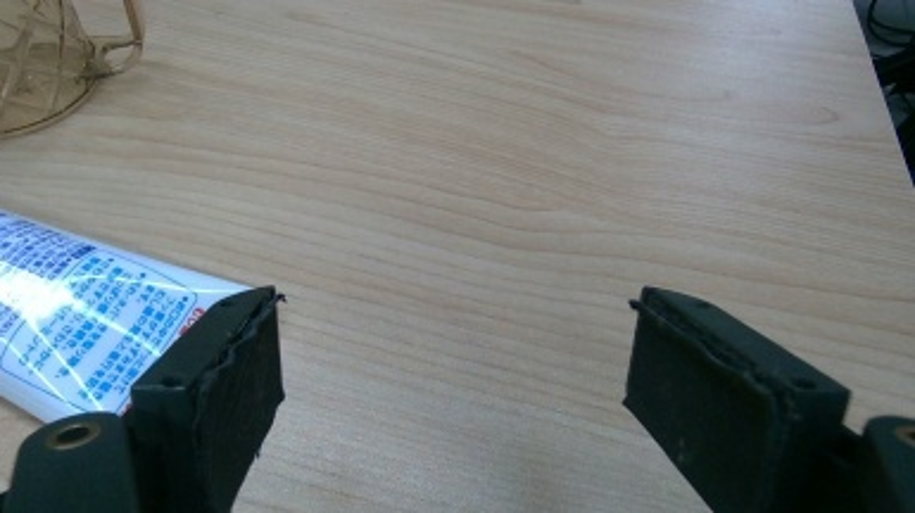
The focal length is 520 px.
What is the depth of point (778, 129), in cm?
21.1
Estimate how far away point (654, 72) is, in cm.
23.4
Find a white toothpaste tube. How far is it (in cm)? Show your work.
Position in the image: (48, 312)
Opposite edges: (22, 408), (77, 236)
Size in the image = √((77 − 22)² + (408 − 236)²) = 181 px
Actual size ≈ 4.9 cm
Distance = focal length × actual size ÷ size in the image = 520 × 4.9 ÷ 181 = 14.1 cm
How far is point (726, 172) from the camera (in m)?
0.197
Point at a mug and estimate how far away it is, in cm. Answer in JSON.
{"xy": [5, 65], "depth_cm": 19.3}
